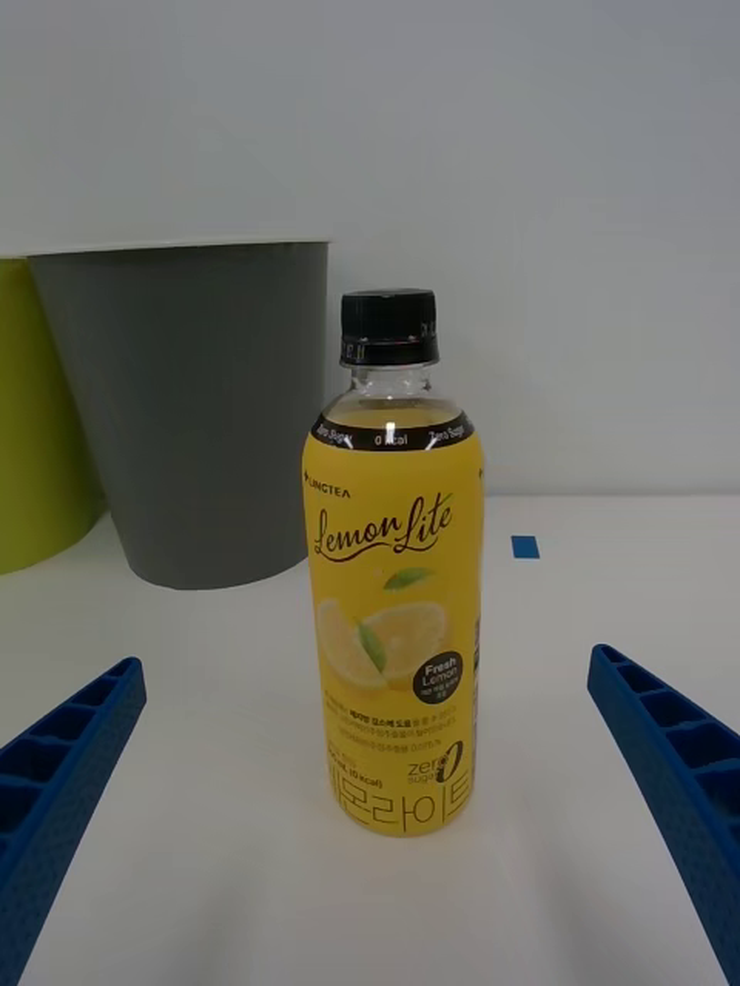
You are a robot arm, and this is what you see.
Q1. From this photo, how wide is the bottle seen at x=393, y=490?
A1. ~0.058 meters

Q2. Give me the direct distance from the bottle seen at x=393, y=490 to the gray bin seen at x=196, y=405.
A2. ~0.225 meters

